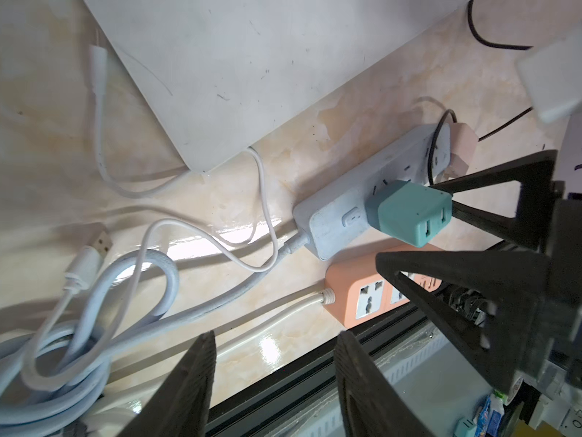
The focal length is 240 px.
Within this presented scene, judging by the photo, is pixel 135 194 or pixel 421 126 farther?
pixel 421 126

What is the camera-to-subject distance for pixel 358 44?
17.6 centimetres

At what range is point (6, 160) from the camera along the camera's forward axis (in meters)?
0.103

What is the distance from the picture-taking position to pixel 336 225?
195 millimetres

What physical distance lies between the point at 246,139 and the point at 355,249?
0.162 m

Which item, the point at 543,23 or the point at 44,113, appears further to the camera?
the point at 543,23

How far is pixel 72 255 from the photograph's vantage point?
128 mm

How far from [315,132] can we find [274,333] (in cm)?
17.0

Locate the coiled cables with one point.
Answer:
(90, 322)

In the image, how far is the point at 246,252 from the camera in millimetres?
189

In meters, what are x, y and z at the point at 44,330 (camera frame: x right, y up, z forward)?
(-0.124, -0.052, 0.113)

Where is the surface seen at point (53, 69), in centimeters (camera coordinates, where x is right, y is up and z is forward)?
(-11.2, 6.5, 10.3)

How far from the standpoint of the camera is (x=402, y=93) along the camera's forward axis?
23.4 centimetres

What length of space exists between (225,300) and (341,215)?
103mm

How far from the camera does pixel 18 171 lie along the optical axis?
106 mm

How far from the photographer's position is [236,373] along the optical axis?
0.218 m

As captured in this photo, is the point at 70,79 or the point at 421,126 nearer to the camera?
the point at 70,79

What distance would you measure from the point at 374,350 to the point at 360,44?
32.4 cm
